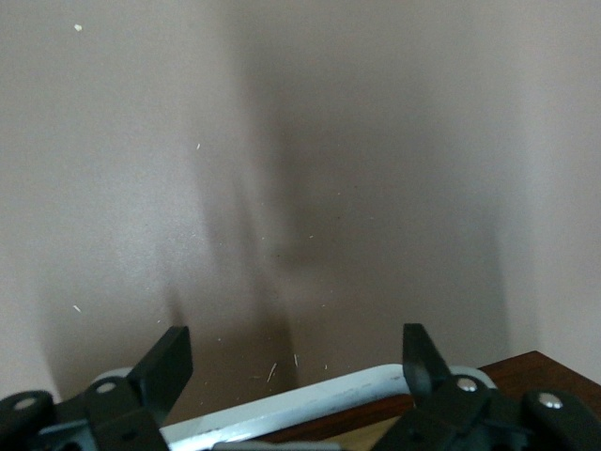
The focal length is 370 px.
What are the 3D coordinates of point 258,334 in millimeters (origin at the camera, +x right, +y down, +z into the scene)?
(-35, 82, 284)

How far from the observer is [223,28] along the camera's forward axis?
9.86 inches

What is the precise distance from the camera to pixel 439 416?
0.085 m

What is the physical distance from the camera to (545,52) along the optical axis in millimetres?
288

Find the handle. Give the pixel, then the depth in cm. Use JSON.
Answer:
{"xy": [311, 403], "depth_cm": 15.8}

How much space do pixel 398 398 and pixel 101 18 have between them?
0.963ft

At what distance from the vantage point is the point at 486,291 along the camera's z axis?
1.016 feet

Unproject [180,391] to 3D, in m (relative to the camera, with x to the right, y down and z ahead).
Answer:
(-0.044, 0.058, 0.130)

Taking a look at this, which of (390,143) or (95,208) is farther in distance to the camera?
(390,143)

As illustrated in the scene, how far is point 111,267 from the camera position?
260mm

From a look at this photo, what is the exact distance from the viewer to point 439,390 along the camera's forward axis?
0.310 ft

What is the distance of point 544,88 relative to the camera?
0.292 meters

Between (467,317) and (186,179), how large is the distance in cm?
25.4

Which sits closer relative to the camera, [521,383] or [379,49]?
[521,383]

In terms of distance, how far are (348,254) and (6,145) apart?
250 millimetres

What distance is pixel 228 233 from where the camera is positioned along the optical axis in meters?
0.270

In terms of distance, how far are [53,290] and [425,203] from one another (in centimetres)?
28.5
